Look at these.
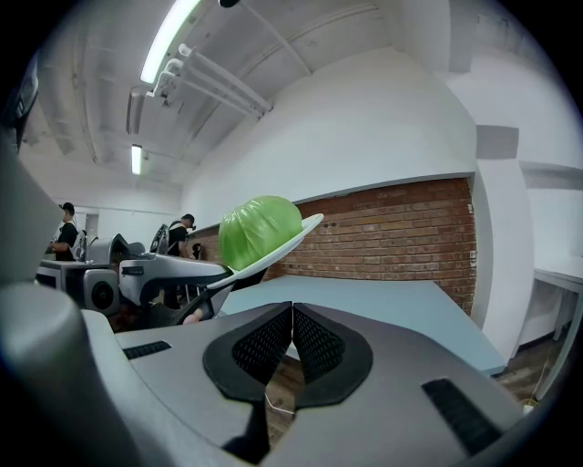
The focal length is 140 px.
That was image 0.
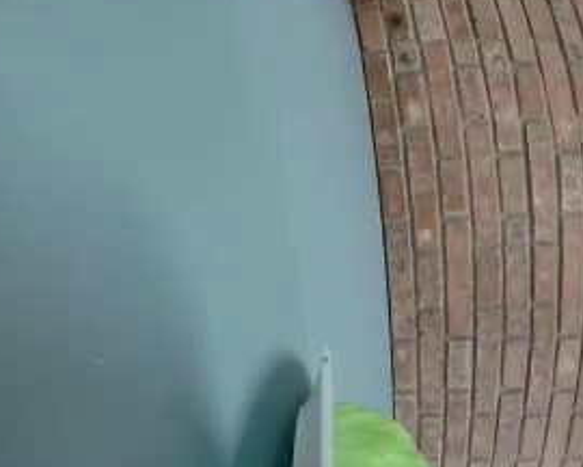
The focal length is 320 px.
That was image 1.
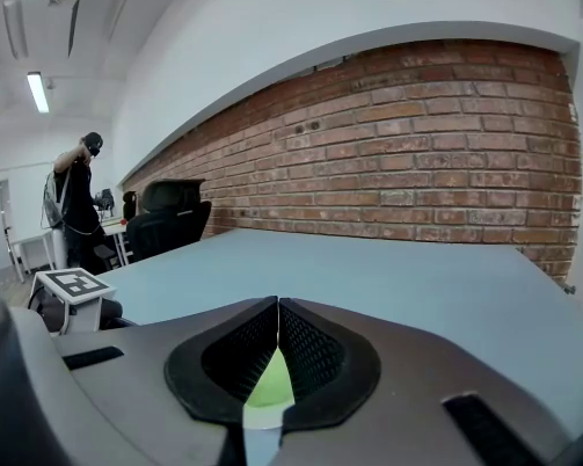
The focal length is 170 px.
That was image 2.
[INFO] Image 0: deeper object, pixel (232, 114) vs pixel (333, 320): pixel (232, 114)
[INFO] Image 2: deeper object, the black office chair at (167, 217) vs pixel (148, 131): pixel (148, 131)
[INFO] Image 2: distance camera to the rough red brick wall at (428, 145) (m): 0.416
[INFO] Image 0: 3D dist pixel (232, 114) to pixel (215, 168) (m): 0.906
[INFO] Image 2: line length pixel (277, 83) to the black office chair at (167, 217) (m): 0.756
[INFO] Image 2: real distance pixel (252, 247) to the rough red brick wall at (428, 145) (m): 0.673
